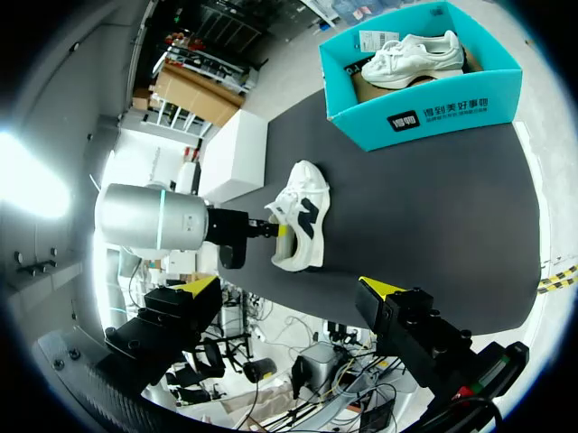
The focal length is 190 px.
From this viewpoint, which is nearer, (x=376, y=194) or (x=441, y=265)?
(x=441, y=265)

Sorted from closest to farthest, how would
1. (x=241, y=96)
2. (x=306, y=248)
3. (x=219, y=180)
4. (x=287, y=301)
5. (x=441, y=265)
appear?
(x=441, y=265) < (x=306, y=248) < (x=287, y=301) < (x=219, y=180) < (x=241, y=96)

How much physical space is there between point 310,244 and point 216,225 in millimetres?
227

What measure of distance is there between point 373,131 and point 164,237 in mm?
413

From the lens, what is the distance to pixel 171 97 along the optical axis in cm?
258.2

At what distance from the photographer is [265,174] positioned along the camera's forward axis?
70.7 centimetres

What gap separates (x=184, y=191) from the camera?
166.3cm

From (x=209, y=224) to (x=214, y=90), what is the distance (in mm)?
3415

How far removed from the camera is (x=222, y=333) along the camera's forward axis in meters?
1.70

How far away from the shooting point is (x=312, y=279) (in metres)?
0.48

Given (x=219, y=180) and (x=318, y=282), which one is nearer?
(x=318, y=282)

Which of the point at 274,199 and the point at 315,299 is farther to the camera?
the point at 274,199

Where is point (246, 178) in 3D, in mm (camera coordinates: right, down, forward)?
(-155, -122, 651)

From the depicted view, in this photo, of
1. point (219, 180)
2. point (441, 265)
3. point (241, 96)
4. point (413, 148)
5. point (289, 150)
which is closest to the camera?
point (441, 265)

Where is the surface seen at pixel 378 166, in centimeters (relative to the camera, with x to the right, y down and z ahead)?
(20.0, -10.6, 39.1)

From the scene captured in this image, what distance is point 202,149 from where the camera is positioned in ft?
14.36

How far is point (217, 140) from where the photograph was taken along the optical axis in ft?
2.66

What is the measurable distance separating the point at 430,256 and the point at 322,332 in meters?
1.07

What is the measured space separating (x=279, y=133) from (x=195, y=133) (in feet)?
16.01

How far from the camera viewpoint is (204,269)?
3147mm

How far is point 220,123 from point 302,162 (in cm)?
363.4

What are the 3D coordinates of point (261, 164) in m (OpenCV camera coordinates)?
(-0.110, -0.184, 0.706)

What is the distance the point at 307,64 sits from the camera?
187.1cm
